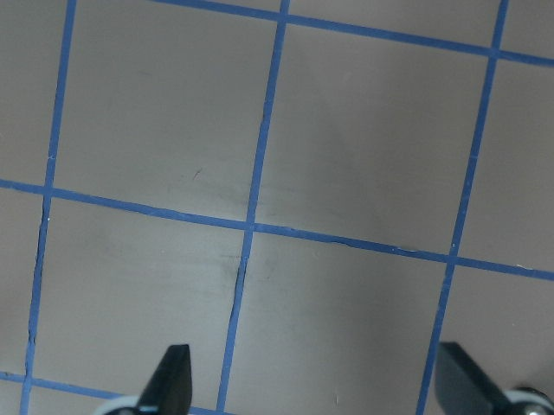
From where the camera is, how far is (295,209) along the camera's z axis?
46.8cm

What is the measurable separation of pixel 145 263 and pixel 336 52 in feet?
1.084

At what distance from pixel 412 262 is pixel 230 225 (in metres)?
0.218

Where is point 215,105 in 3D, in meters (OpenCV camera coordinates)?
(-0.075, -0.117, 0.459)

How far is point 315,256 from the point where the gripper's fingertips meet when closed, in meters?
0.314

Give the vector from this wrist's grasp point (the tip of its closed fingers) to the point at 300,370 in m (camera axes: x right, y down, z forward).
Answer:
(0.012, 0.140, 0.325)

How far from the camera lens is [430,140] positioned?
1.505ft

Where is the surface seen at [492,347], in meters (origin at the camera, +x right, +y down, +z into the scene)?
(0.253, 0.169, 0.479)

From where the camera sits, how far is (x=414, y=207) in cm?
46.6

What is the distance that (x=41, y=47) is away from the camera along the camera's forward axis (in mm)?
457

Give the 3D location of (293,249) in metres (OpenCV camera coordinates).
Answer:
(0.014, 0.050, 0.473)

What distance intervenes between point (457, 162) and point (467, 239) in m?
0.090

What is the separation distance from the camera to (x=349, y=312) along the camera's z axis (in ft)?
1.569

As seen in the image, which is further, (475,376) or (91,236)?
(91,236)

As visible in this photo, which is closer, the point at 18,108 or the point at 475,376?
the point at 475,376

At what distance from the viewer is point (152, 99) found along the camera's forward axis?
18.12 inches

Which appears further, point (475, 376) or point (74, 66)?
point (74, 66)

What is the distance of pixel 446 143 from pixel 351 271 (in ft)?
0.601

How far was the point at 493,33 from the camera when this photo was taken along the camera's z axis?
1.467ft

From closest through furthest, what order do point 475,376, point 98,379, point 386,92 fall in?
point 475,376 → point 386,92 → point 98,379

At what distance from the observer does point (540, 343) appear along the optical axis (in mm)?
477

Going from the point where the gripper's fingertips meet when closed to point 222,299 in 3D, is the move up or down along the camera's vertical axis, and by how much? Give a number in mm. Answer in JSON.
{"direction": "down", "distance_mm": 53}

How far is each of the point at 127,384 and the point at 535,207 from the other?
0.531 m

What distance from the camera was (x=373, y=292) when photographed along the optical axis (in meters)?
0.475

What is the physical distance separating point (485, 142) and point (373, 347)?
0.896 feet

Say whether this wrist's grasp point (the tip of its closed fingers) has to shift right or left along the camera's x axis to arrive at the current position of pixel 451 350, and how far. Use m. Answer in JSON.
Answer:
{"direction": "right", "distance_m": 0.046}

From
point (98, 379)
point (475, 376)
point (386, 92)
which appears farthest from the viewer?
point (98, 379)
